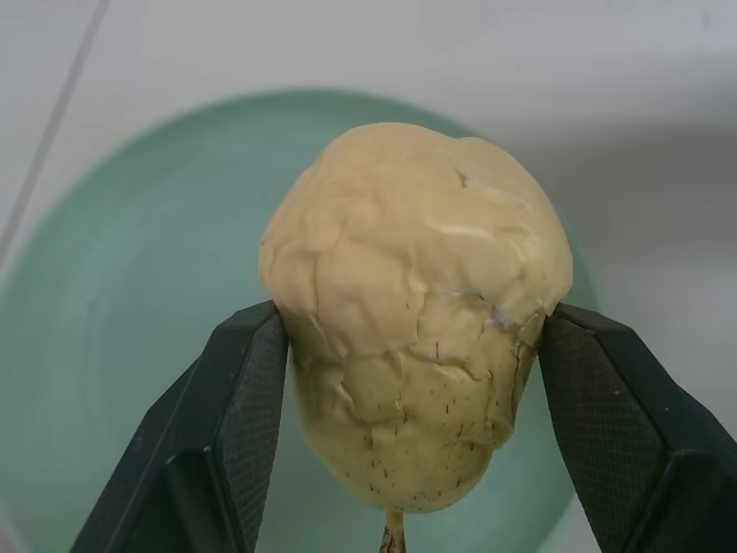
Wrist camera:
1. Now find how far the spot at (369,146) is from the spot at (644,444). (in m)
Around 0.067 metres.
2. The spot at (572,413) and the spot at (86,262): which is further from the camera?
The spot at (86,262).
3. What's the depth of the spot at (369,146) in this frame in m?
Around 0.088 metres.
4. Find the real distance, not the image one, between the spot at (33,499) and the spot at (129,228). (in m)
Around 0.096 metres.
5. Depth estimate for the spot at (644,444), please. (in m)
Around 0.062 metres.
6. Depth to the spot at (129,228), please. (in m)
Around 0.177 metres.
7. Give me the depth of the spot at (33,499). (in m)
Around 0.134 metres.
8. Range to the spot at (167,283) in m?
Around 0.169 metres.
